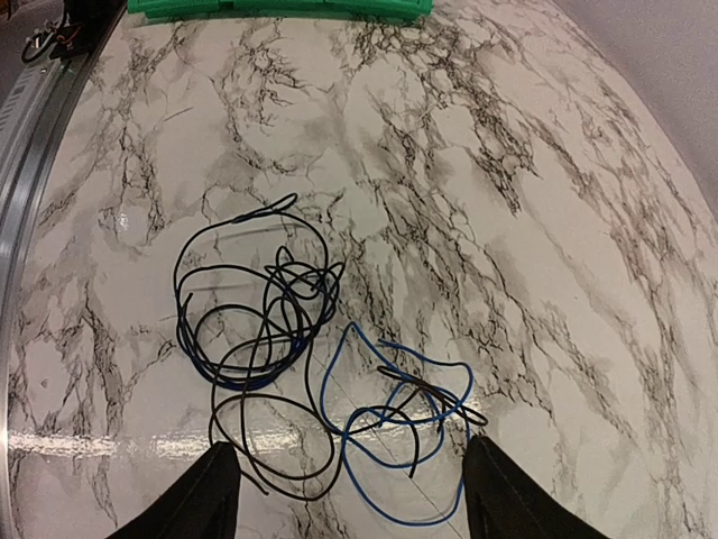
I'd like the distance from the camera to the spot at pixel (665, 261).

about 0.280 metres

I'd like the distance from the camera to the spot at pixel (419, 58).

about 0.362 metres

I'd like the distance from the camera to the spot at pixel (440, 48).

about 0.377 metres

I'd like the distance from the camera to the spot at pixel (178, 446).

about 0.187 metres

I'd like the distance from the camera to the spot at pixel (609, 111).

about 0.373 metres

